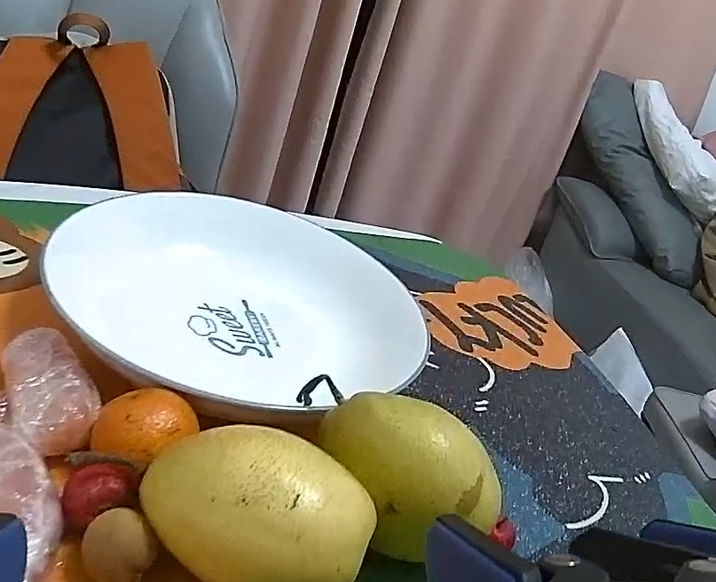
Prompt: Find the depth of the surface at <48, 479>.
A. 207 mm B. 130 mm
Response: A. 207 mm

Prompt: Find the depth of the surface at <310, 4>.
A. 1467 mm B. 2483 mm
Response: A. 1467 mm

Prompt: Find the depth of the surface at <155, 451>.
A. 381 mm B. 228 mm
Response: B. 228 mm

Prompt: Find the depth of the surface at <126, 525>.
A. 321 mm B. 200 mm
Response: B. 200 mm

Prompt: Find the depth of the surface at <443, 558>.
A. 131 mm B. 339 mm C. 211 mm
Response: A. 131 mm

Prompt: Find the depth of the surface at <254, 289>.
A. 3118 mm B. 399 mm C. 1571 mm D. 792 mm
Response: B. 399 mm

